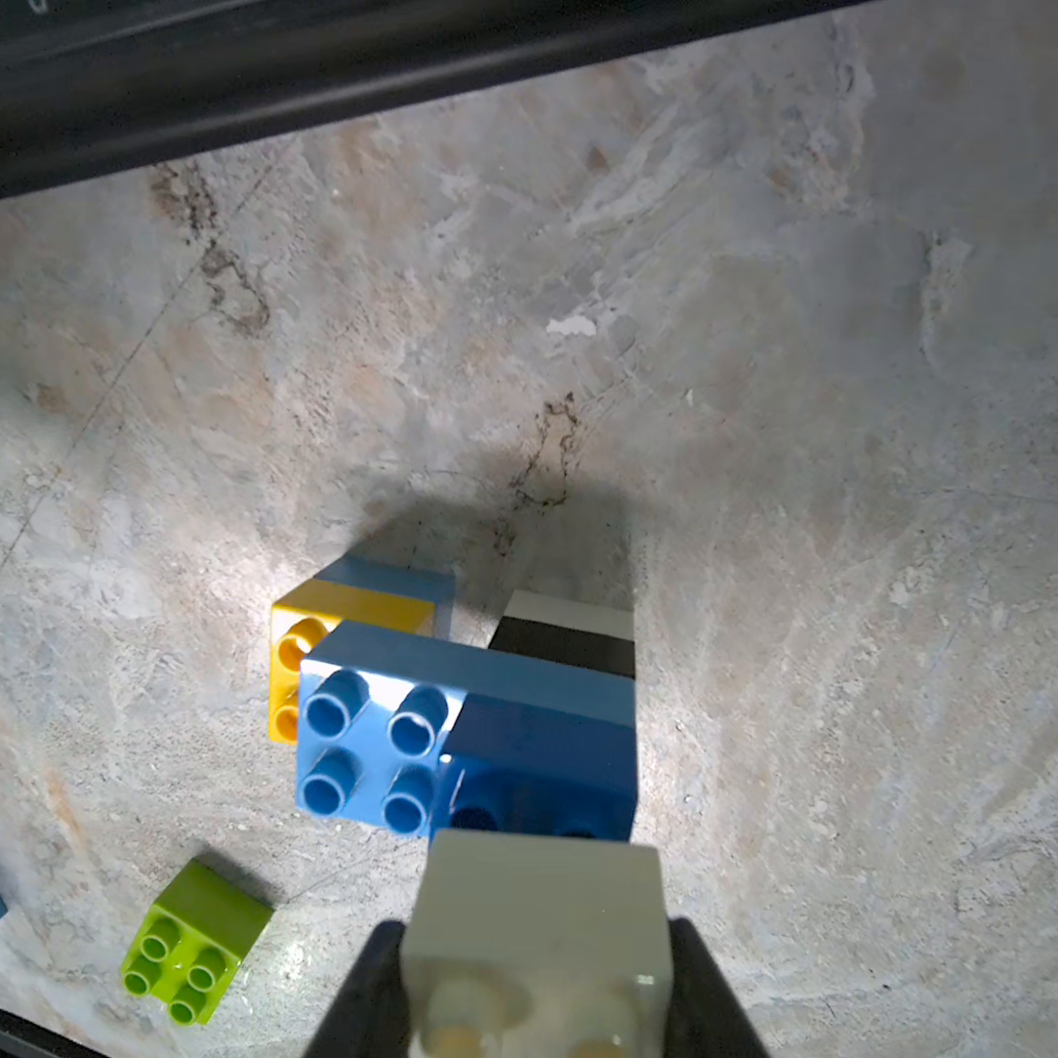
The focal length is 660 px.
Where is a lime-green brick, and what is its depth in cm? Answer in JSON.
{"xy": [203, 924], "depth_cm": 20.3}
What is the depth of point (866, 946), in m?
0.202
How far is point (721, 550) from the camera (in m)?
0.171
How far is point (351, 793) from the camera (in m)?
0.134
